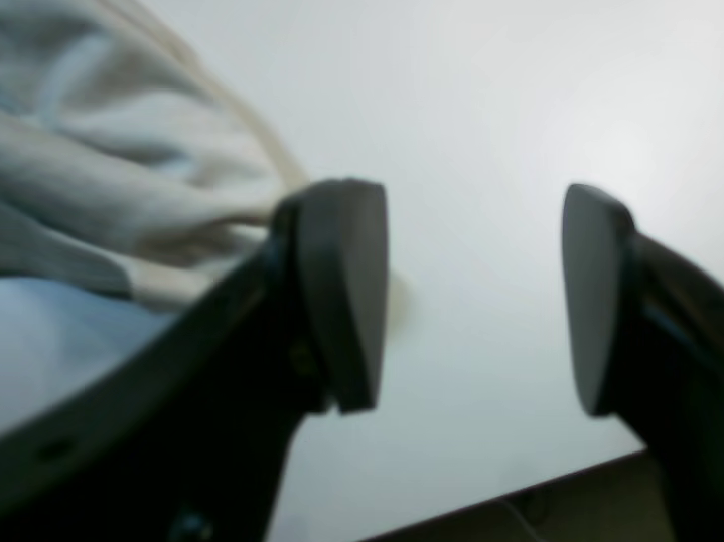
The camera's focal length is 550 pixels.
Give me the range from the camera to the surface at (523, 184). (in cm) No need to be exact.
25 centimetres.

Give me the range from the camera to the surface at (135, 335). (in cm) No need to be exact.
23 centimetres.

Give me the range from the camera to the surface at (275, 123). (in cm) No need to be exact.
25 centimetres.

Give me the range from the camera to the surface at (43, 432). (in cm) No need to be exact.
6 centimetres.

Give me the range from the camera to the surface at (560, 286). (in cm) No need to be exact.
24 centimetres.

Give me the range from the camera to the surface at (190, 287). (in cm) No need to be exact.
23 centimetres.

